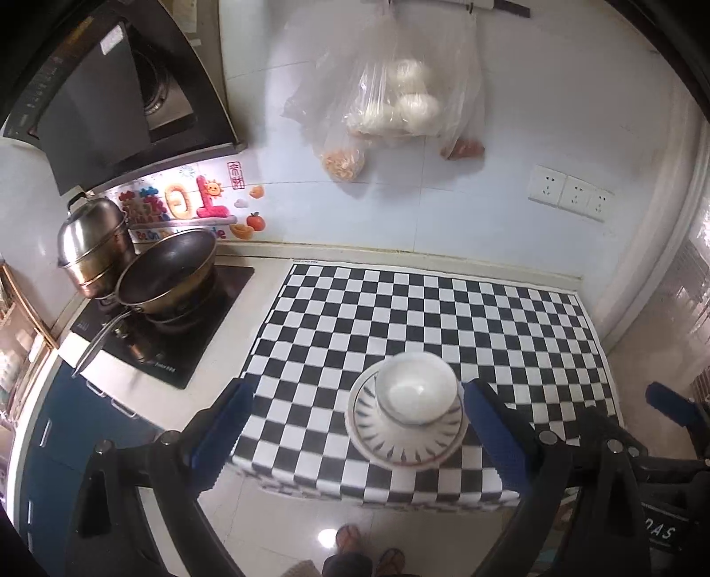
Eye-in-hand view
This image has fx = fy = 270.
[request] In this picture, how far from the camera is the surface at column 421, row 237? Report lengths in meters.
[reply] 0.667 m.
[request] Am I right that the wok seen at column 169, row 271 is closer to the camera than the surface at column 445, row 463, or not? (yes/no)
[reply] No.
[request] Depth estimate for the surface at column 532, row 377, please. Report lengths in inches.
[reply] 18.7 in.
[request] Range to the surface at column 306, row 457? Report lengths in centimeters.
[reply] 40.0 cm.
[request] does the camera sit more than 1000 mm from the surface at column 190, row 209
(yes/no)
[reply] No.
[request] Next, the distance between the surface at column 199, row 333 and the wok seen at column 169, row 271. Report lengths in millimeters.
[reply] 237 mm.
